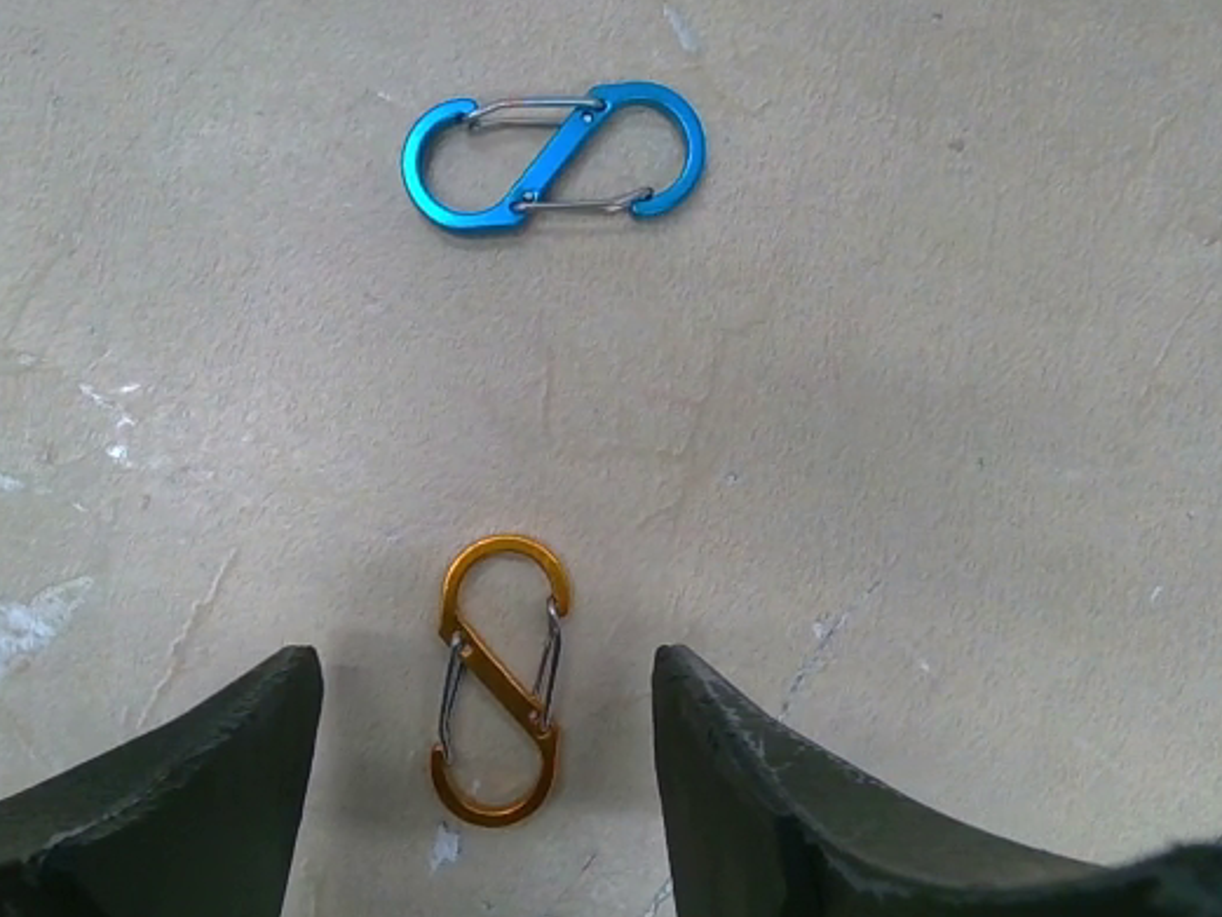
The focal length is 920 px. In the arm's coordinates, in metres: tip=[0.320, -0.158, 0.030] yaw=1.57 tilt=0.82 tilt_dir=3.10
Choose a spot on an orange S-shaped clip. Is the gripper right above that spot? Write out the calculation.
Orange S-shaped clip: pixel (531, 707)
Going straight down, the gripper lands at: (484, 654)
Gap right in the picture ≈ 0.008 m
Gap up in the picture ≈ -0.009 m
Picture right, in the arm's axes = (cos(yaw), sin(yaw)) = (cos(1.57), sin(1.57)) = (0.001, 1.000)
Picture up, in the arm's axes = (-sin(yaw), cos(yaw)) = (-1.000, 0.001)
Move = gap right × picture right + gap up × picture up = 0.008 × (0.001, 1.000) + (-0.009) × (-1.000, 0.001) = (0.009, 0.008) m
Target = tip + move = (0.320, -0.158) + (0.009, 0.008) = (0.329, -0.150) m
Length of the move = √(0.009² + 0.008²) = 0.012 m
Lined up (within 0.02 m)? 0.012 < 0.02, so yes
